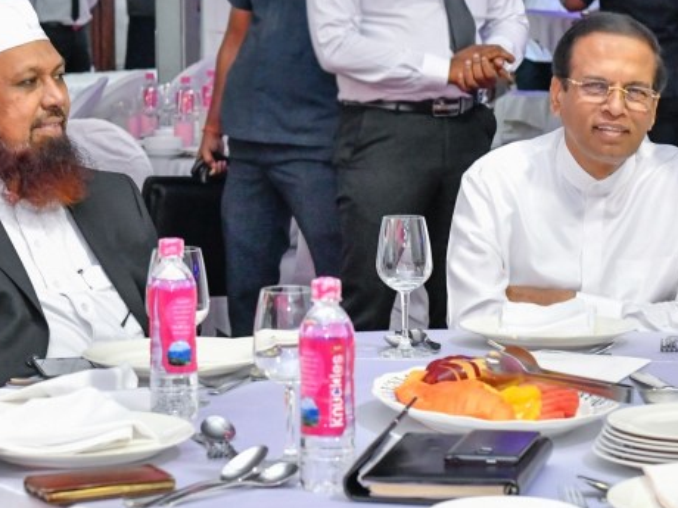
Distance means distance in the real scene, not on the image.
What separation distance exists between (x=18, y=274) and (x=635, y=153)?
1.52 metres

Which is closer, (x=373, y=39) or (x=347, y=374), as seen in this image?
(x=347, y=374)

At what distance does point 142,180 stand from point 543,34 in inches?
138

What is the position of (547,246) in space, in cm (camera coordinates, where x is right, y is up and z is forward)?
(47, 2, 358)

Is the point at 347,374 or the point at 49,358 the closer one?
the point at 347,374

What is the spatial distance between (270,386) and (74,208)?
2.57 feet

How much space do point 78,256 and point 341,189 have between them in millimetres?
1705

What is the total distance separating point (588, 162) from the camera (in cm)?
359

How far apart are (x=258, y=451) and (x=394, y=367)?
0.68 metres

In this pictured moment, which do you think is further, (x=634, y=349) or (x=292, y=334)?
(x=634, y=349)

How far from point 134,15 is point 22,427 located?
856cm

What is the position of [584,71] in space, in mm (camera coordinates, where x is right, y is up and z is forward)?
(546, 406, 3540)

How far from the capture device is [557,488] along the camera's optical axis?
187 cm

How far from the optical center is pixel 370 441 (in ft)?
6.85

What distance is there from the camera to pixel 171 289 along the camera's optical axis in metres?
2.18

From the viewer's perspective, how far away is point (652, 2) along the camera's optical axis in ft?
20.6

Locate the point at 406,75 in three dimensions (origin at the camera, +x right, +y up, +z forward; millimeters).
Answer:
(187, 499, 4447)

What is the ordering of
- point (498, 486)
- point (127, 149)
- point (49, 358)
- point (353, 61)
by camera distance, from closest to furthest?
point (498, 486) < point (49, 358) < point (353, 61) < point (127, 149)

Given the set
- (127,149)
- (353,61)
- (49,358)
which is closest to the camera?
(49,358)

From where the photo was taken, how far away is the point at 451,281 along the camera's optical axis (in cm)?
345

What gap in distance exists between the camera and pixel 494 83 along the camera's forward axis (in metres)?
4.51

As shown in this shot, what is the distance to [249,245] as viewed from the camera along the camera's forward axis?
5.05 metres

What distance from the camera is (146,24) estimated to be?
10.2 metres
